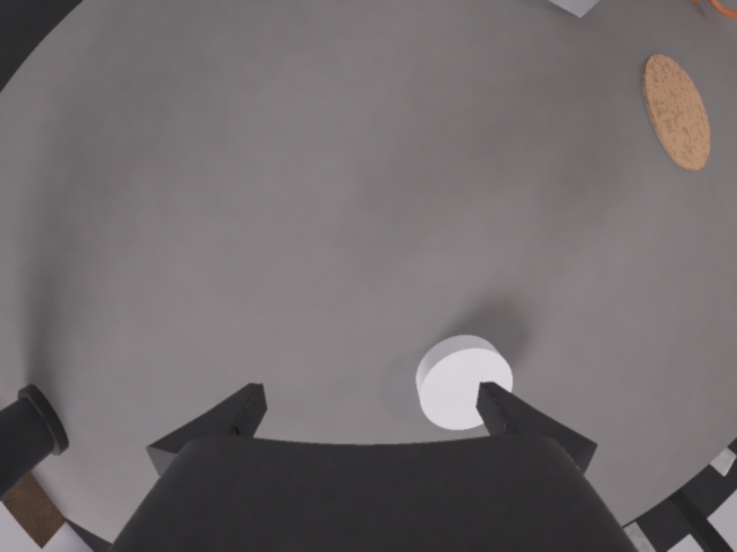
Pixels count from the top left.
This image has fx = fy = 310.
Tell me the distance between the coaster at x=670, y=116 and point x=435, y=1. Approx. 0.175 m.
Tell me the distance between point x=395, y=101 and point x=332, y=89. Approx. 0.032 m.
Tell me the distance between the cap at x=458, y=380 and point x=389, y=276. Approx. 0.060 m.
Tell me the distance between point x=568, y=308 and point x=252, y=227. Approx. 0.175 m.
How far off is the cap at x=458, y=380 from whoever took this picture? Approx. 0.138 m.
Camera-to-coaster at x=670, y=116 range? Approx. 0.117 m.
